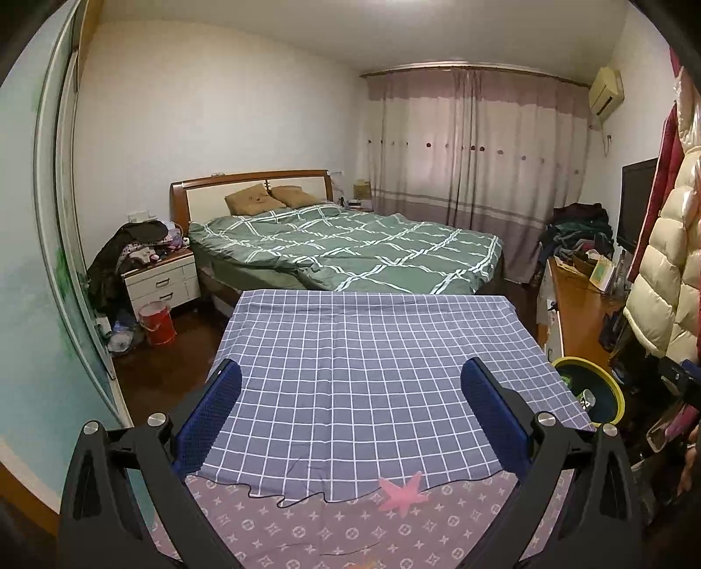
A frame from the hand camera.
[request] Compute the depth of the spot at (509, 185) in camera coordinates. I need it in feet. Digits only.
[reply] 8.0
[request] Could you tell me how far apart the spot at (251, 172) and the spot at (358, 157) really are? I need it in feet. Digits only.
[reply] 5.7
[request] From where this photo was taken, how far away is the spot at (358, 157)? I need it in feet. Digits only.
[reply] 11.5
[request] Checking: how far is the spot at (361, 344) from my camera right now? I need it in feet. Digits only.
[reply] 1.6
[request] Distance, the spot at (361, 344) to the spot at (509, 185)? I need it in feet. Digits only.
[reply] 9.6
